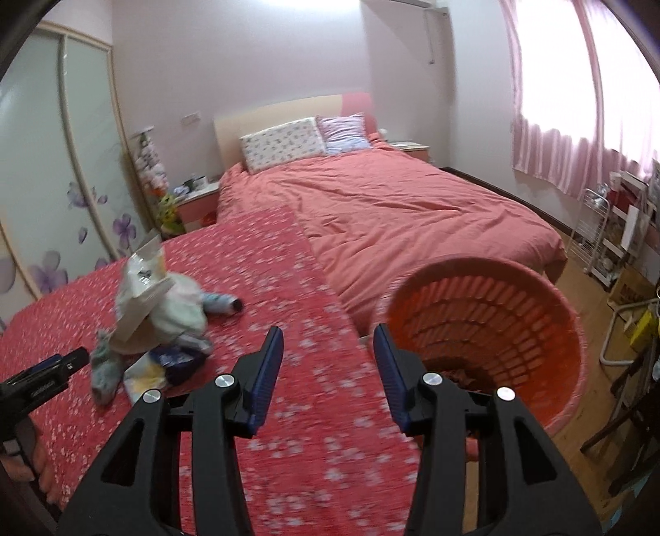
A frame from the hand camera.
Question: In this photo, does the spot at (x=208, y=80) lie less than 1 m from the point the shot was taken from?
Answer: No

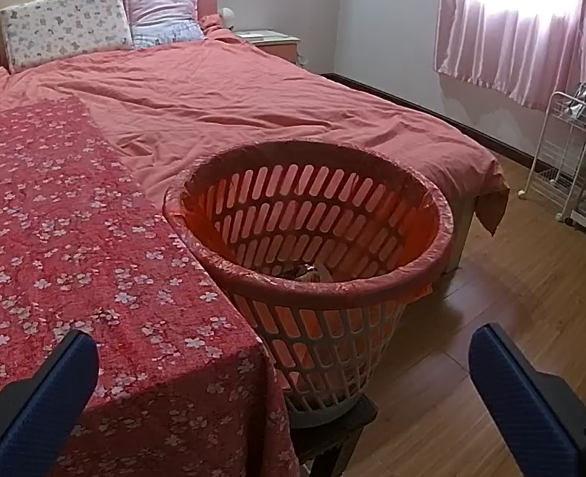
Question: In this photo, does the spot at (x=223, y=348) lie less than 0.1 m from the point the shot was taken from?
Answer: No

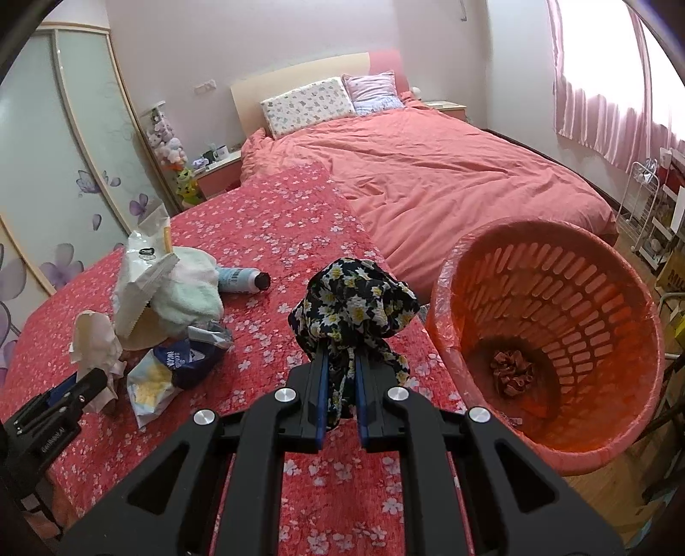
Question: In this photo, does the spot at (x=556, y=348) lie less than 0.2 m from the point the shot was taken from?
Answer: No

